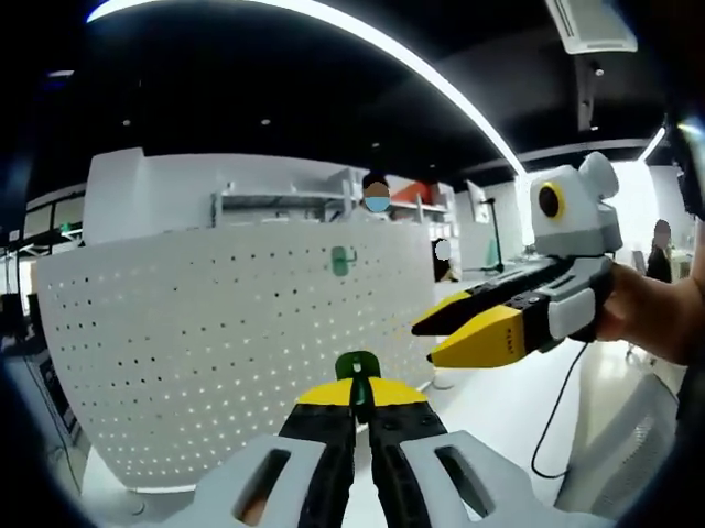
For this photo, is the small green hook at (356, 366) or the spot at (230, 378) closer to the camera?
The small green hook at (356, 366).
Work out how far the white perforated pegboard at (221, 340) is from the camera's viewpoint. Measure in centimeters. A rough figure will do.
24 centimeters.
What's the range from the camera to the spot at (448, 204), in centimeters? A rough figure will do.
452 centimeters.
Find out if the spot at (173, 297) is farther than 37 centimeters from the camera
No.
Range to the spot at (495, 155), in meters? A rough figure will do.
3.60 meters.
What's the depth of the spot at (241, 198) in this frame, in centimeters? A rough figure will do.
211 centimeters.
